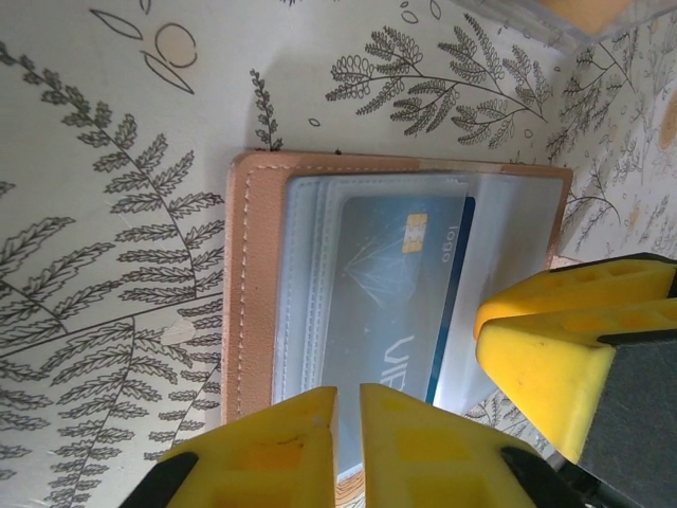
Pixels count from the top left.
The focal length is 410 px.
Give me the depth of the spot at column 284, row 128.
93 mm
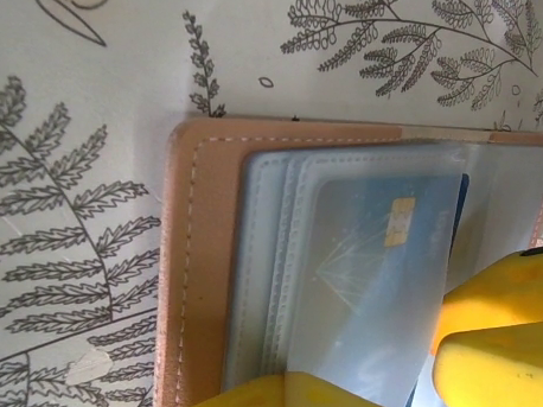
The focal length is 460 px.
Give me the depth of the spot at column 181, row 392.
82 mm
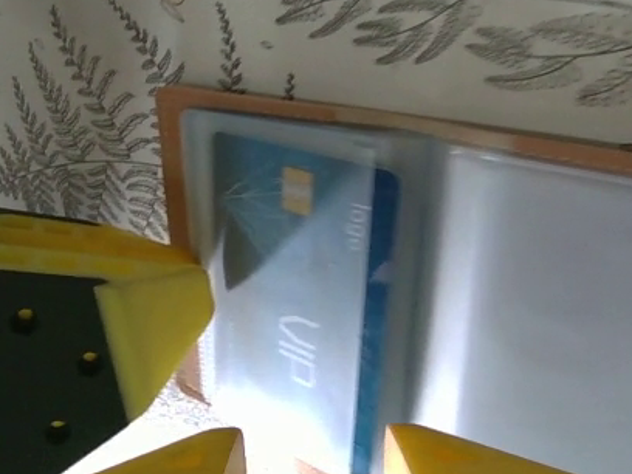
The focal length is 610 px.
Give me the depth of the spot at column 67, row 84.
200 mm
